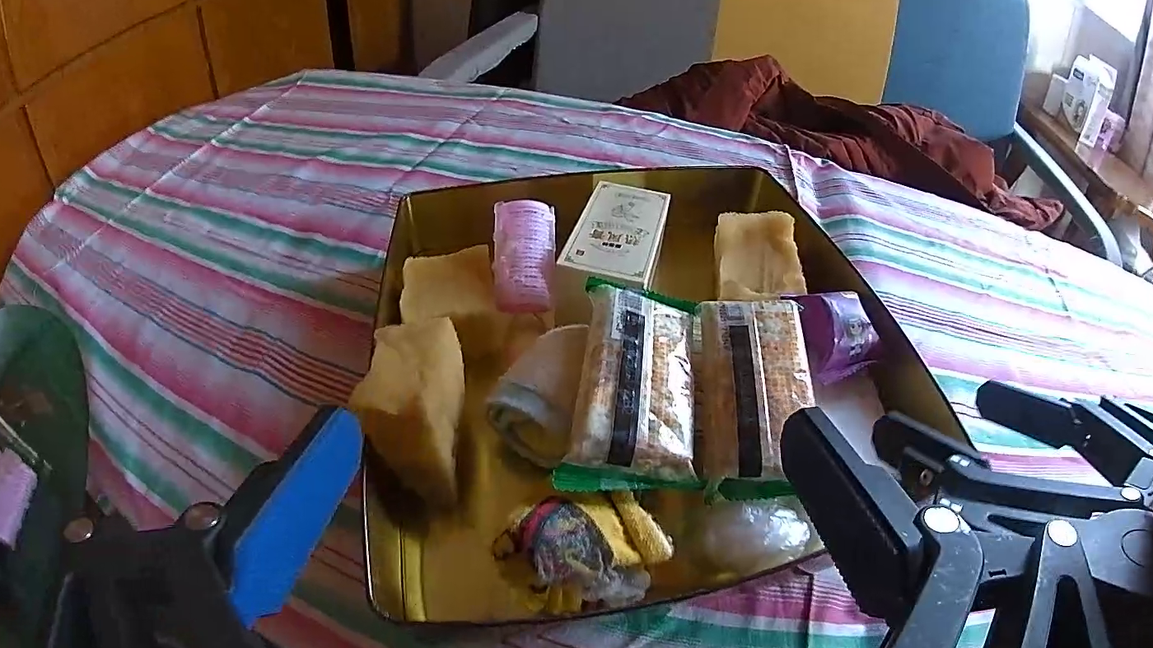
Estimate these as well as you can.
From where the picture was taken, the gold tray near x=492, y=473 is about 0.232 metres away.
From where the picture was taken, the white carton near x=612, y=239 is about 0.296 metres away.
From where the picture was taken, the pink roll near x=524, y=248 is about 0.287 metres away.
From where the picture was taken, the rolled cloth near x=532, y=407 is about 0.212 metres away.
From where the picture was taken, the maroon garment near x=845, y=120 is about 0.594 metres away.
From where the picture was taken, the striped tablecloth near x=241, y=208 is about 0.406 metres away.
